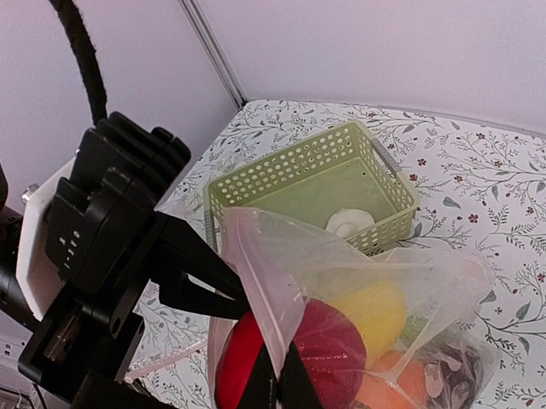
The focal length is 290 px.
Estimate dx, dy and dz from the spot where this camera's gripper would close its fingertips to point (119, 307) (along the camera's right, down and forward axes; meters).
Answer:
(-0.067, -0.008, 0.013)

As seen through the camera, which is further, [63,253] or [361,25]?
[361,25]

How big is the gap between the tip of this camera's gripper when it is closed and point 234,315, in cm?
7.5

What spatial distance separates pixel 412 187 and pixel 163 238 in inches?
12.56

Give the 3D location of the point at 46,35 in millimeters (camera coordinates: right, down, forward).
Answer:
(-436, -321, 372)

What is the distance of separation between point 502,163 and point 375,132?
259 millimetres

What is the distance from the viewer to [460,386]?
0.239 metres

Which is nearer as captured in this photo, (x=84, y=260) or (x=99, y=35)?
(x=84, y=260)

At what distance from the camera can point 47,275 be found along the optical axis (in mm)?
82

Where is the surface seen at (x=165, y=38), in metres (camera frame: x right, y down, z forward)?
(-0.264, -0.399, 0.595)

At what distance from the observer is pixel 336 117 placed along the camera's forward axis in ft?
2.043

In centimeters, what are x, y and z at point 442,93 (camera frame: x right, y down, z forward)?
(34.6, -22.5, 49.9)

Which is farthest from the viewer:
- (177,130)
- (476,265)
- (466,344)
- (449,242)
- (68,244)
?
(177,130)

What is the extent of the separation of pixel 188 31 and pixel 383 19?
1.577ft

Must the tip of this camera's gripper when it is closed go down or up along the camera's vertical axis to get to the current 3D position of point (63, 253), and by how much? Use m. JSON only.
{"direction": "up", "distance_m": 0.039}

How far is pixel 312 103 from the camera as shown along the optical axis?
68.4 cm

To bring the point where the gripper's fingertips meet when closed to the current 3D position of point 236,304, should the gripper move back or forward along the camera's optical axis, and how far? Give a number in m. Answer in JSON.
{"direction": "forward", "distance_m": 0.070}

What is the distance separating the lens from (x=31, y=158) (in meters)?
0.421

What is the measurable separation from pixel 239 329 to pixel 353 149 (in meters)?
0.449

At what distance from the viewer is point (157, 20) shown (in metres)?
0.562

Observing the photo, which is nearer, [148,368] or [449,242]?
[449,242]

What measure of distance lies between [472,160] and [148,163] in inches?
20.94

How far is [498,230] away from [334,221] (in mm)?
262

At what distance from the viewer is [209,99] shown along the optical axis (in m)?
0.761

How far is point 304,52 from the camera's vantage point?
59.9cm

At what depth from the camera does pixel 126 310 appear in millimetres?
115

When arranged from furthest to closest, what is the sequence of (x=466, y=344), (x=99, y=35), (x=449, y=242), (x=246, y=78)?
(x=246, y=78) → (x=99, y=35) → (x=449, y=242) → (x=466, y=344)
